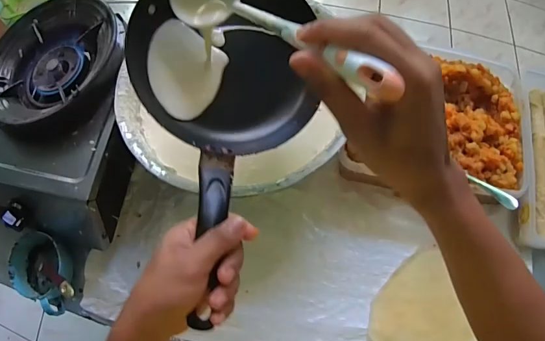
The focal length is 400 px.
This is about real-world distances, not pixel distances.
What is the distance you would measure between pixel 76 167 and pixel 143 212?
0.421 ft

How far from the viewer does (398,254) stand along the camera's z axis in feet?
1.652

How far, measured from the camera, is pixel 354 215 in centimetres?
52.8

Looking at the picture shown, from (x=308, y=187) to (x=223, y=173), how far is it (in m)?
0.200

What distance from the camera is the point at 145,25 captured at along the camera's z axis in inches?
14.62

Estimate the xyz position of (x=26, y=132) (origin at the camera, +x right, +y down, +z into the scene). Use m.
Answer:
(-0.341, -0.053, 0.480)

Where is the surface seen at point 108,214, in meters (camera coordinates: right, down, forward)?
(-0.215, 0.059, 0.493)

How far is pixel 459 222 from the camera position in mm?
263

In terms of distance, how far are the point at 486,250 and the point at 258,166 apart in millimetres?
289

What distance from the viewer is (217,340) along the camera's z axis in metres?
0.478

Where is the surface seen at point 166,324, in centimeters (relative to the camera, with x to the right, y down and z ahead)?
(-8.5, 12.6, 30.2)

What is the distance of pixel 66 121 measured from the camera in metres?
0.480

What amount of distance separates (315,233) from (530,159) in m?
0.319

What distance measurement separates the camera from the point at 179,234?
1.079 ft

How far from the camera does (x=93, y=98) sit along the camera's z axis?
487 mm

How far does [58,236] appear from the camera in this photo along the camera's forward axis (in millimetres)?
497
